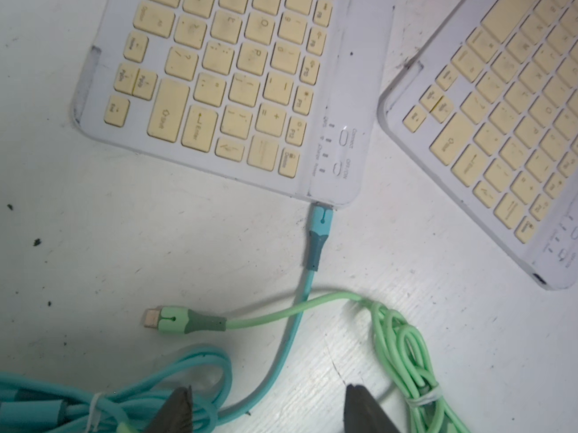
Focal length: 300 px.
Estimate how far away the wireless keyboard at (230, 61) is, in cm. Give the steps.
True size ≈ 15.0 cm
Opposite edges: (97, 35), (379, 90)
Apparent size = √((379 - 97)² + (90 - 35)²) = 287 px
Depth = focal length × true size / apparent size = 300 × 15.0 / 287 = 15.7 cm
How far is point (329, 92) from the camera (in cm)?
16.3
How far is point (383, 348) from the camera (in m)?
0.149
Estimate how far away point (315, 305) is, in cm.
15.2
